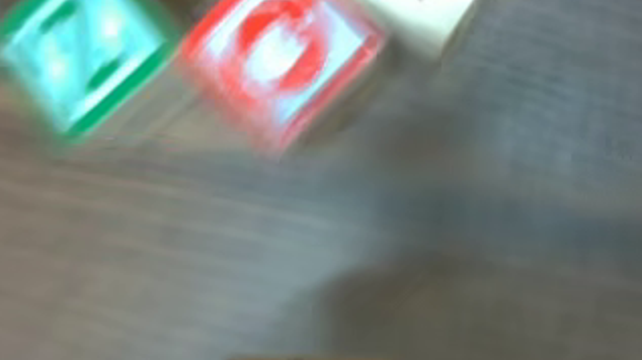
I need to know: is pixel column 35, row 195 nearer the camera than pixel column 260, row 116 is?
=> nope
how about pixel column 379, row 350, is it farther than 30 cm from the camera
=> nope
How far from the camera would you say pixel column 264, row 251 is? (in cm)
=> 15.6 cm.
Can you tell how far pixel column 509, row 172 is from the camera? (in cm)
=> About 14.9 cm from the camera.
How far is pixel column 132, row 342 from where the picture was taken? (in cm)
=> It's roughly 16.1 cm from the lens.
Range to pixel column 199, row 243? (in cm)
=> Roughly 15.9 cm.
